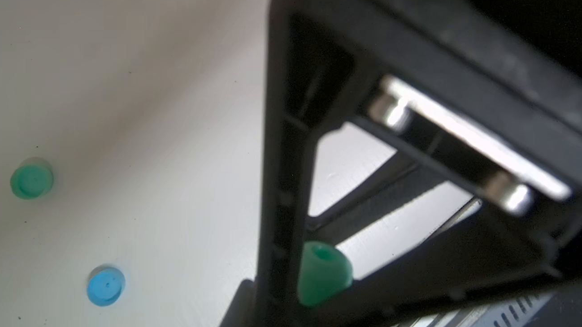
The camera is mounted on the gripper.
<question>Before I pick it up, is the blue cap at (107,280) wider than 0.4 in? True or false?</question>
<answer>true</answer>
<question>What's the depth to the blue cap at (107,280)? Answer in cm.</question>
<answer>24.8</answer>
